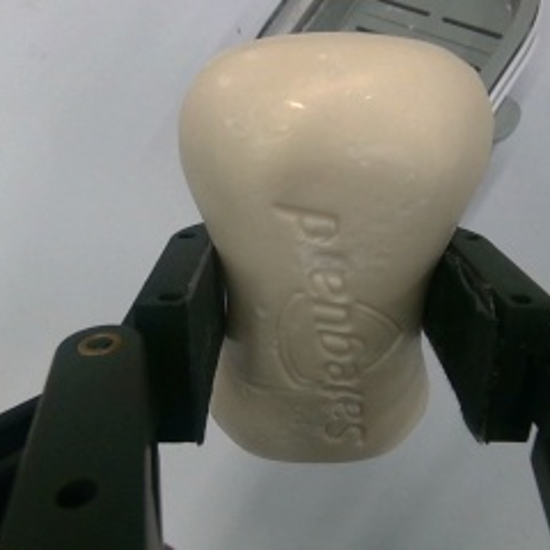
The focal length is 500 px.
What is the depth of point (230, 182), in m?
0.083
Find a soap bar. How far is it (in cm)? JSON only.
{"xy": [335, 122], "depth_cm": 7.9}
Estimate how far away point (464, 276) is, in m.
0.091
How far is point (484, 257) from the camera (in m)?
0.094
